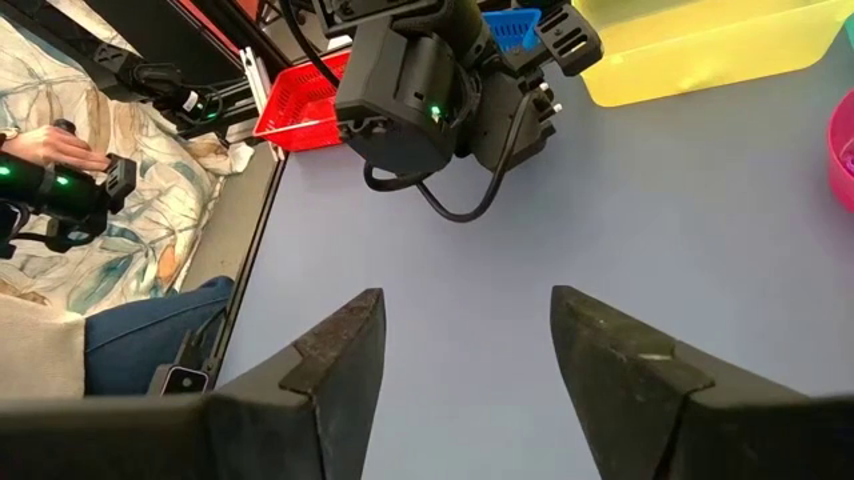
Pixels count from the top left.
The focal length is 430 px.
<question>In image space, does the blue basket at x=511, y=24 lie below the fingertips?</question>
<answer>no</answer>
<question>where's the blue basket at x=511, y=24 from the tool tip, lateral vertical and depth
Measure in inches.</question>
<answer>3.1 inches right, 4.1 inches up, 15.8 inches forward</answer>
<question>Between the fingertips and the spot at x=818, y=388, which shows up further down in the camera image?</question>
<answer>the spot at x=818, y=388</answer>
